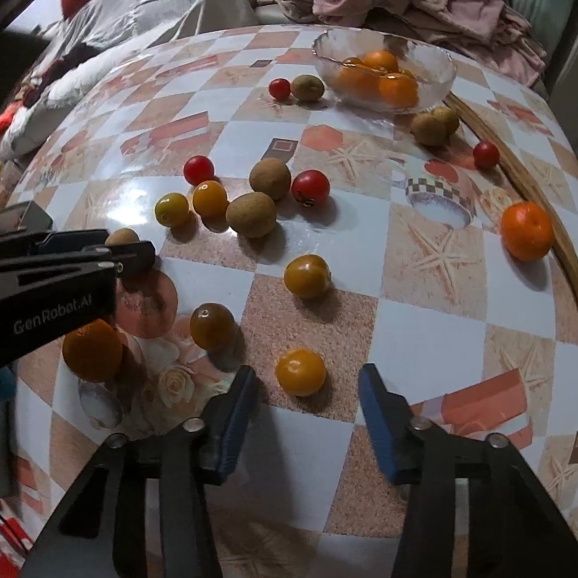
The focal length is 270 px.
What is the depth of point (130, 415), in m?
0.123
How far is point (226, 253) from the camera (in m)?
0.148
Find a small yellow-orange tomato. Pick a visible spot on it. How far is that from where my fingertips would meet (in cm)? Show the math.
Where the fingertips would meet: at (308, 378), depth ≈ 12.9 cm
Small yellow-orange tomato: at (301, 372), depth ≈ 11.1 cm
Forward = object depth − fingertip depth = 11.1 − 12.9 = -1.8 cm
Right of the fingertips ≈ -0.3 cm
Down from the fingertips ≈ -0.8 cm
Straight-line distance = √(forward² + right² + down²) = √((-1.8)² + (-0.3)² + (-0.8)²) = 2.0 cm
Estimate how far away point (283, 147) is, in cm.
17.1
